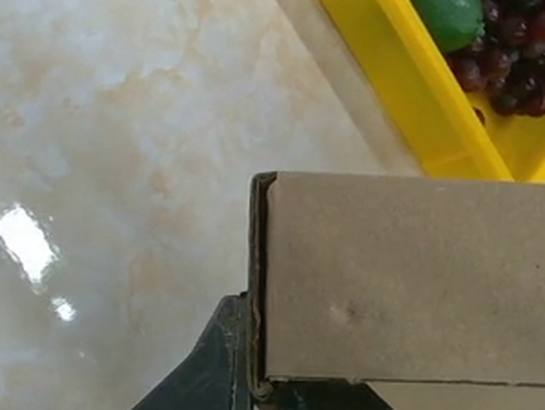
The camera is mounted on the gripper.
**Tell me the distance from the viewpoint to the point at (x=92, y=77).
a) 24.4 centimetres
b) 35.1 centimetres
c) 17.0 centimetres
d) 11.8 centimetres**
b) 35.1 centimetres

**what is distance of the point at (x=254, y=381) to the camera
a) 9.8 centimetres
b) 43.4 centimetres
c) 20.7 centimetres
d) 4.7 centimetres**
a) 9.8 centimetres

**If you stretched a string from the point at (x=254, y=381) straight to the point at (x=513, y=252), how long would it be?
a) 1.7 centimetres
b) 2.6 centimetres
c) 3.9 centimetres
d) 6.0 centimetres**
c) 3.9 centimetres

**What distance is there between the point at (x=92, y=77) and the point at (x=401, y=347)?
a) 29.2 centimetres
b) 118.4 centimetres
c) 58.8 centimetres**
a) 29.2 centimetres

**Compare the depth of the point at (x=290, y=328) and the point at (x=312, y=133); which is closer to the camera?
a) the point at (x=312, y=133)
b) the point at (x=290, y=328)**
b) the point at (x=290, y=328)

